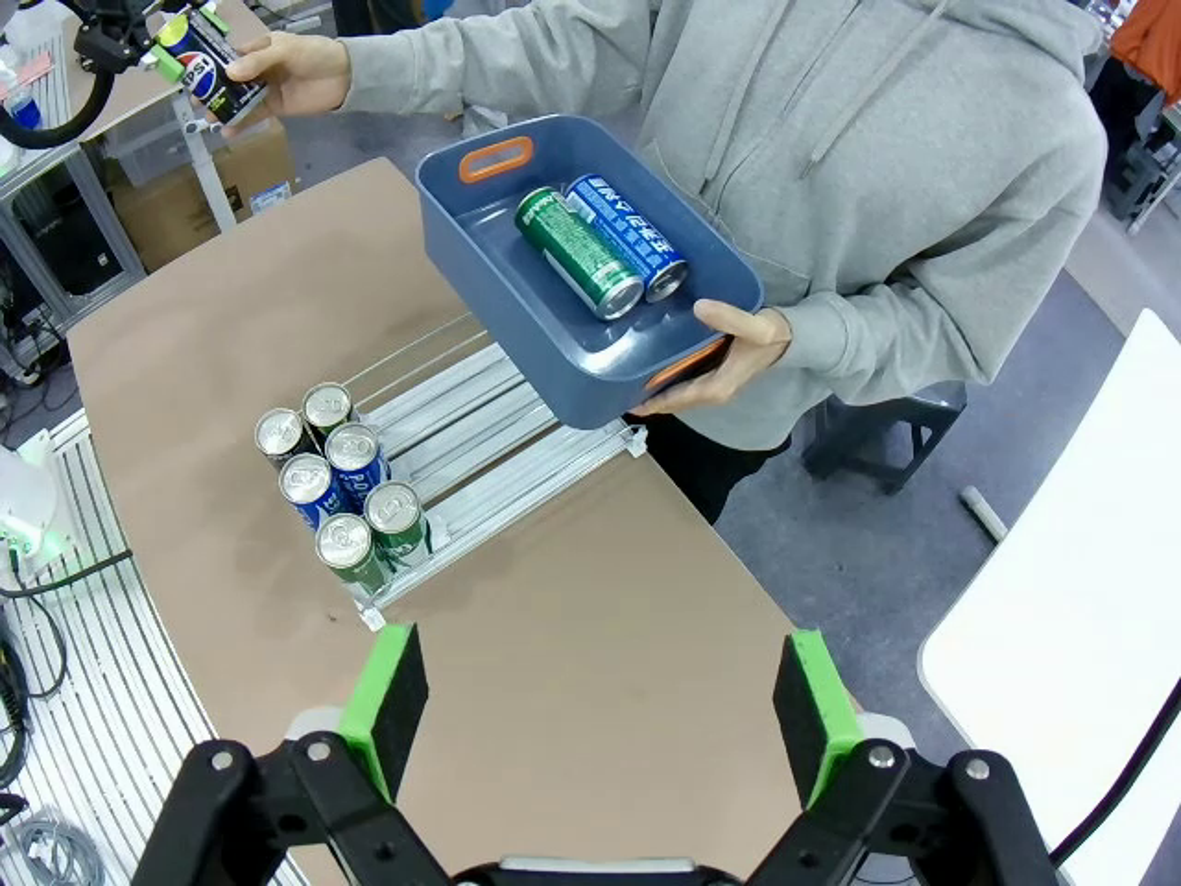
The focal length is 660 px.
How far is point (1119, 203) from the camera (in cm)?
272.8
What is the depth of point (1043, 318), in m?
2.271
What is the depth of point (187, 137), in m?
1.414
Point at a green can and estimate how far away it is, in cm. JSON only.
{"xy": [604, 281], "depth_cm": 54.3}
